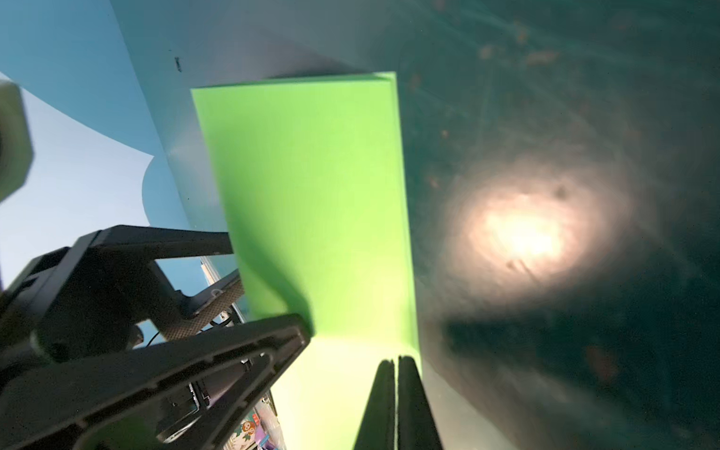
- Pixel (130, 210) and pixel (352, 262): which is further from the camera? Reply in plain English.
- Comparing pixel (130, 210) with pixel (352, 262), the object at greater depth is pixel (130, 210).
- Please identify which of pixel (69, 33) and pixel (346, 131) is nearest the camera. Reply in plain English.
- Of the two, pixel (69, 33) and pixel (346, 131), the one nearest the camera is pixel (346, 131).
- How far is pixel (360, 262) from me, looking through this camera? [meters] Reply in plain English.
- The camera is separated from pixel (360, 262) by 0.101 m.
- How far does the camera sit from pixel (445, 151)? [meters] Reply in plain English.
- Pixel (445, 151) lies at roughly 0.064 m from the camera.
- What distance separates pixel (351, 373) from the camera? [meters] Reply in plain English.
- As far as I can tell, pixel (351, 373) is 0.128 m from the camera.
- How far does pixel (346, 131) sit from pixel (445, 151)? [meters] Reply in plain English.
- The direct distance between pixel (445, 151) and pixel (346, 131) works out to 0.029 m.
